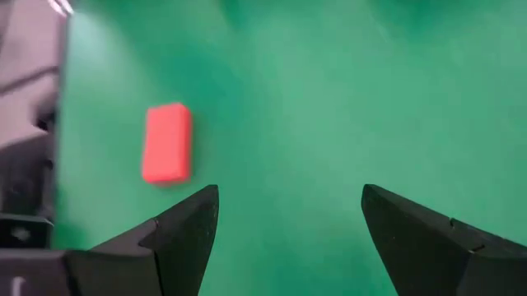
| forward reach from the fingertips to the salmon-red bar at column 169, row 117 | 10 cm |
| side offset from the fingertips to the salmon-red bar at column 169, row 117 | left 8 cm |
